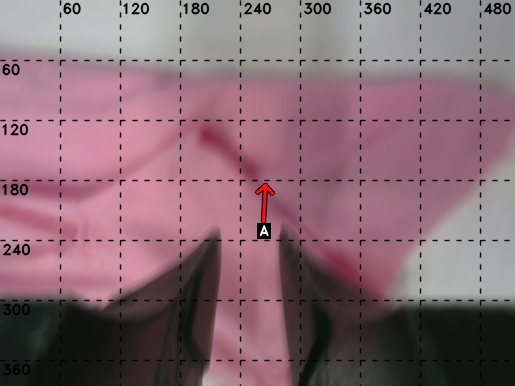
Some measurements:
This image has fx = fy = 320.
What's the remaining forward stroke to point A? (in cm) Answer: 4.1 centimetres
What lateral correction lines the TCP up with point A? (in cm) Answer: 0.9 centimetres to the right
